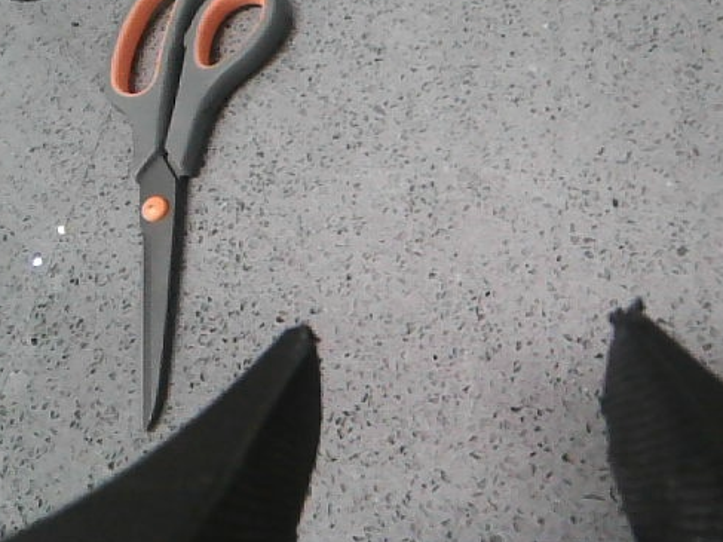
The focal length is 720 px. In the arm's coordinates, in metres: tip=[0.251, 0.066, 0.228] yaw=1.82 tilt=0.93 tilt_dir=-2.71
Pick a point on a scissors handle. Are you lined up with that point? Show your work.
Scissors handle: pixel (205, 86)
Going straight down, the gripper lands at: (567, 481)
Offset right in the picture ≈ -0.132 m
Offset up in the picture ≈ 0.158 m
Picture right, in the arm's axes = (cos(yaw), sin(yaw)) = (cos(1.82), sin(1.82)) = (-0.247, 0.969)
Picture up, in the arm's axes = (-sin(yaw), cos(yaw)) = (-0.969, -0.247)
Move = offset right × picture right + offset up × picture up = -0.132 × (-0.247, 0.969) + 0.158 × (-0.969, -0.247) = (-0.120, -0.167) m
New position = tip + move = (0.251, 0.066) + (-0.120, -0.167) = (0.131, -0.101) m
Length of the move = √((-0.120)² + (-0.167)²) = 0.206 m
Lined up (within 0.02 m)? 0.206 ≥ 0.02, so no
